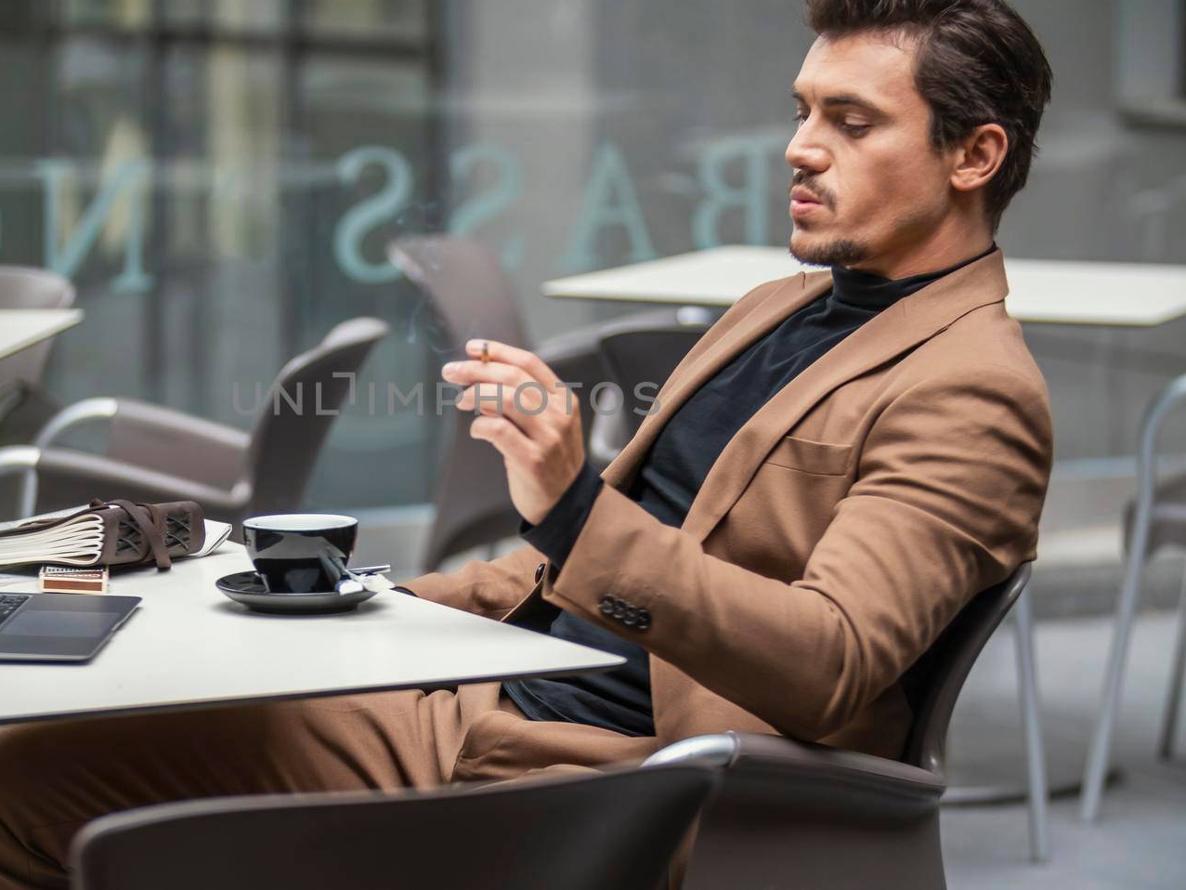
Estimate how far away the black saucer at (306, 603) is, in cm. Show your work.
Edges: (217, 580), (366, 601)
True size ≈ 12.6 cm
Size in pixels = √((366 − 217)² + (601 − 580)²) = 150 px
Focal length ≈ 3750 px
Depth = focal length × true size ÷ size in pixels = 3750 × 12.6 ÷ 150 = 315.0 cm
